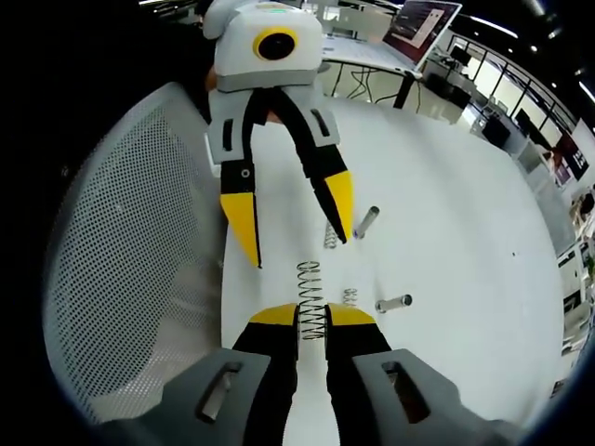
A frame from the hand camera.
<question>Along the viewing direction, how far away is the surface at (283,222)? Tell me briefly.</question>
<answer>The scene depth at the surface at (283,222) is 25.5 cm.</answer>
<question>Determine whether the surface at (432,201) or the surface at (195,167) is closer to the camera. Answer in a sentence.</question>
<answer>From the camera's viewpoint, the closer of the surface at (432,201) and the surface at (195,167) is the surface at (195,167).</answer>
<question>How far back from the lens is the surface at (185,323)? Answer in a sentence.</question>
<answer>Relative to the camera, the surface at (185,323) sits at a depth of 16.5 cm.</answer>
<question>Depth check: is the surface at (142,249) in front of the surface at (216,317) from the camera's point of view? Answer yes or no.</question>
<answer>Yes.</answer>
